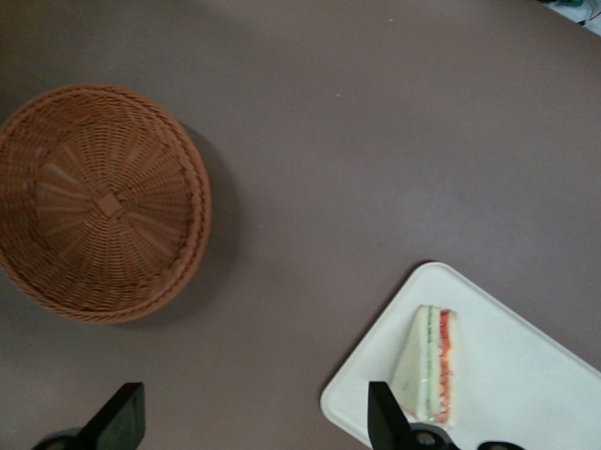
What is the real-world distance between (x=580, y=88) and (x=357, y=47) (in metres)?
0.280

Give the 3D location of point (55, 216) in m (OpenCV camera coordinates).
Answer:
(-0.325, -0.011, 0.523)

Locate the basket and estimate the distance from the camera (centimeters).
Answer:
[93,201], 51.4 centimeters

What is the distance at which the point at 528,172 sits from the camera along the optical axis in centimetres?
48.5

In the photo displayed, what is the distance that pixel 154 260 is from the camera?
516mm

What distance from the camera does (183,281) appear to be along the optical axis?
47.4 cm

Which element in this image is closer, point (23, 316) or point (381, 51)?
point (381, 51)

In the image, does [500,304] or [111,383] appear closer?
[500,304]

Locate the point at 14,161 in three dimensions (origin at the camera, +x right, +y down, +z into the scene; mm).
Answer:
(-360, -80, 499)

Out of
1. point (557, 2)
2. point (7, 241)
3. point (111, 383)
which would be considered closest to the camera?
point (557, 2)

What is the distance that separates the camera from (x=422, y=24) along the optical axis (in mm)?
482

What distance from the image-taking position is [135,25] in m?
0.509

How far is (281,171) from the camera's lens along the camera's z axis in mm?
509

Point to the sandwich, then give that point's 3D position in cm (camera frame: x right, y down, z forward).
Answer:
[433, 366], at (15.9, 16.8, 45.5)

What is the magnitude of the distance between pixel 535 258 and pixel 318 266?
0.281 metres

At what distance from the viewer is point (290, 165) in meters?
0.508

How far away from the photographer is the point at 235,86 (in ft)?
1.656

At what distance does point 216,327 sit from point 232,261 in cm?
9.5

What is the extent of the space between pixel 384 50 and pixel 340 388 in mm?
447
